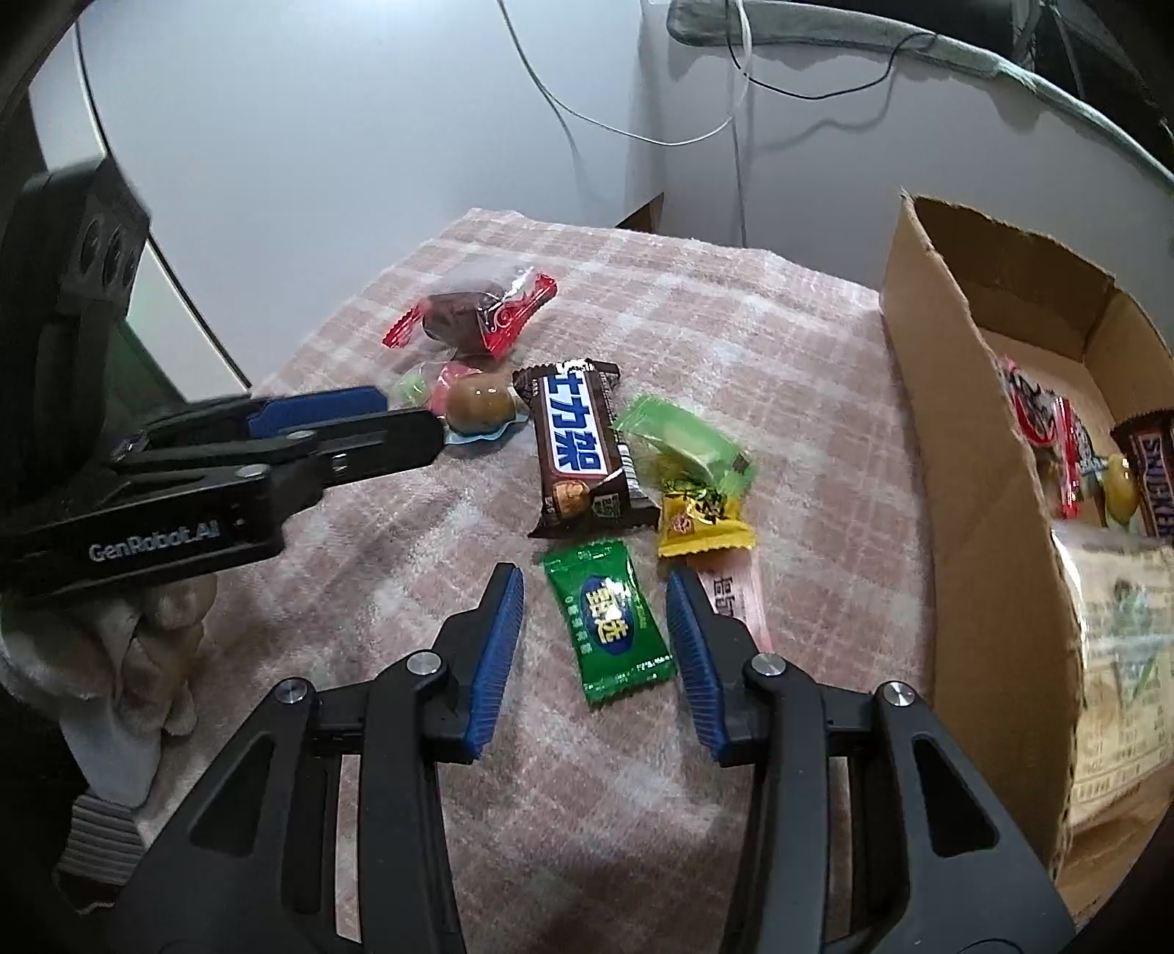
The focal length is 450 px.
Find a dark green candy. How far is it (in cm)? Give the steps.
Position in the image: (621, 650)
Endpoints: (570, 629), (647, 604)
Size in the image = sqrt((647 - 570)^2 + (629 - 604)^2) = 81 px
Actual size: about 2.2 cm
Depth = focal length * actual size / size in the image = 450 * 2.2 / 81 = 12.2 cm
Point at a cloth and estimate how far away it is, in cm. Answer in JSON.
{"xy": [593, 829], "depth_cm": 8.8}
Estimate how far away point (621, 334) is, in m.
0.20
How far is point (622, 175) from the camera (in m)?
0.52
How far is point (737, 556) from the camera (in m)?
0.12
